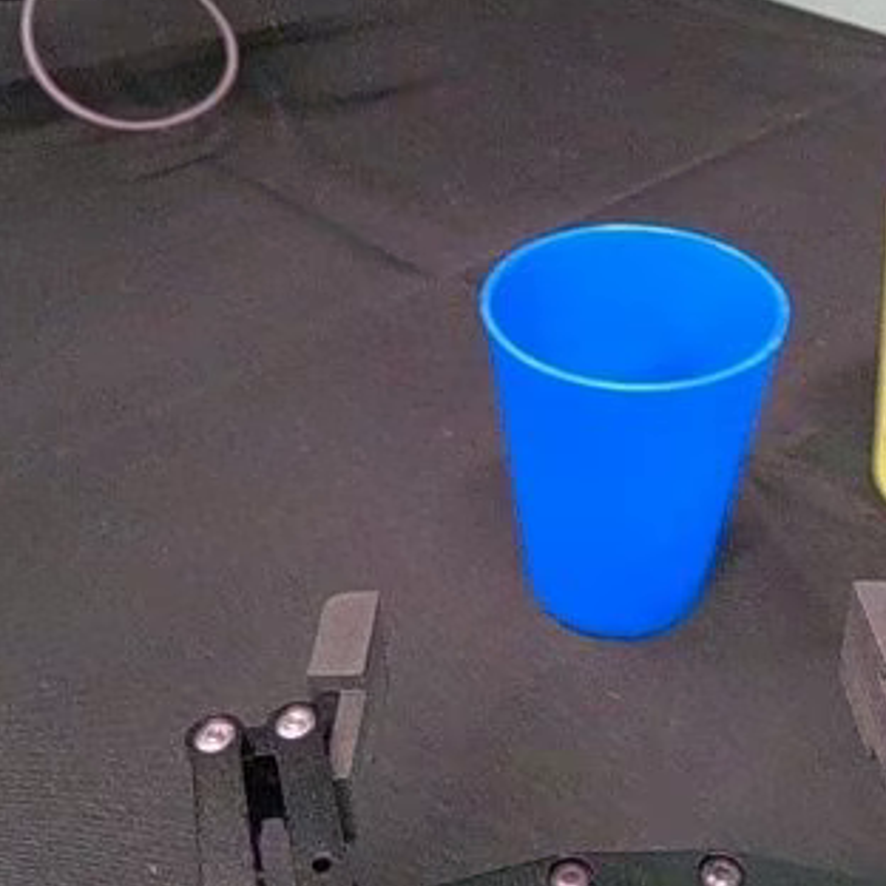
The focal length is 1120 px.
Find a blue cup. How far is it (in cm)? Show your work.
Position in the image: (637, 339)
Edges: (542, 601), (661, 227)
Size in pixels = sqrt((661 - 542)**2 + (601 - 227)**2) = 392 px
Real size ~ 9.2 cm
Distance from the camera = focal length * real size / size in pixels = 1120 * 9.2 / 392 = 26.3 cm
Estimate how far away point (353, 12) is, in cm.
62.9
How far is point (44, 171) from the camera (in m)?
0.460
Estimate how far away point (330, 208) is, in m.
0.438
